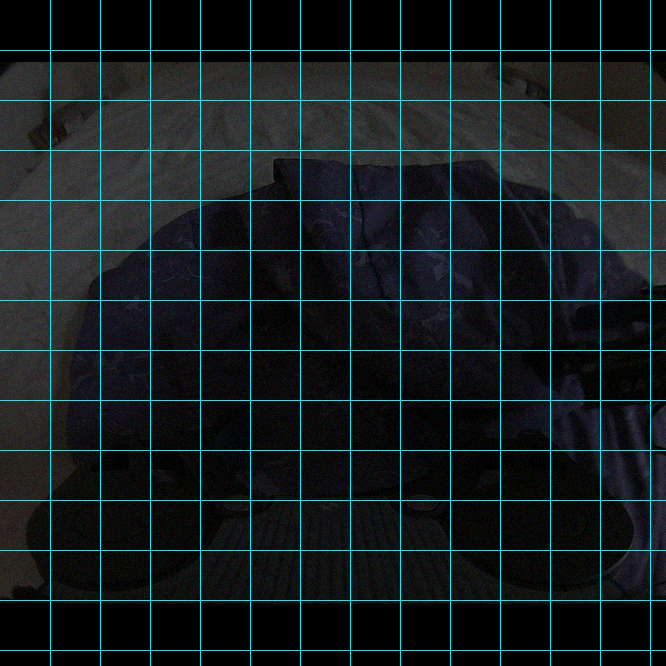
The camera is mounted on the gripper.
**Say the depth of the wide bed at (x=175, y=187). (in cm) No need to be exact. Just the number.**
27

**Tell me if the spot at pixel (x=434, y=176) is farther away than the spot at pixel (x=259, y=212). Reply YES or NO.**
YES

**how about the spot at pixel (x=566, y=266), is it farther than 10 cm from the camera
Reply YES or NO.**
YES

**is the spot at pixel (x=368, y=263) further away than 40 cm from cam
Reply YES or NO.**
NO

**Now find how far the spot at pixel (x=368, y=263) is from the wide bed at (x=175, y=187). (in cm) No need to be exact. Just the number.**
24

